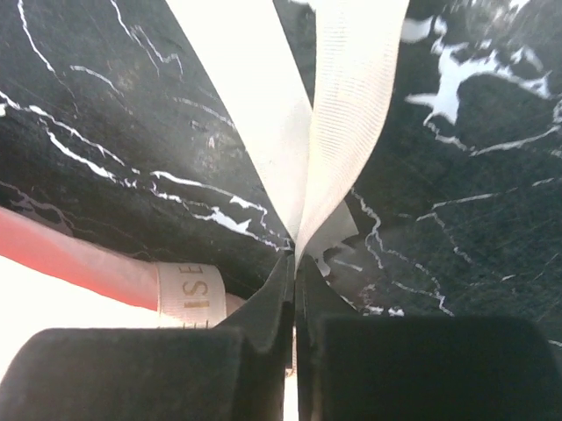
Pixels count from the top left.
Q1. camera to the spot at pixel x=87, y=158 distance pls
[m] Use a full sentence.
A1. The spot at pixel x=87, y=158 is at a depth of 0.145 m.

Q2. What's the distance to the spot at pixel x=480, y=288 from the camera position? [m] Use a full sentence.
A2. The z-distance from the camera to the spot at pixel x=480, y=288 is 0.135 m.

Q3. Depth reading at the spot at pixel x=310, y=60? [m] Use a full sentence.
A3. The spot at pixel x=310, y=60 is at a depth of 0.099 m.

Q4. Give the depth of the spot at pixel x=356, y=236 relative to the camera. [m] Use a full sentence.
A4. From the lens, the spot at pixel x=356, y=236 is about 0.135 m away.

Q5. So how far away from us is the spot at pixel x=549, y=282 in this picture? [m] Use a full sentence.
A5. Seen from the camera, the spot at pixel x=549, y=282 lies at a depth of 0.125 m.

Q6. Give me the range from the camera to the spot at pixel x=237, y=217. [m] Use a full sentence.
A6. From the look of it, the spot at pixel x=237, y=217 is 0.145 m from the camera.

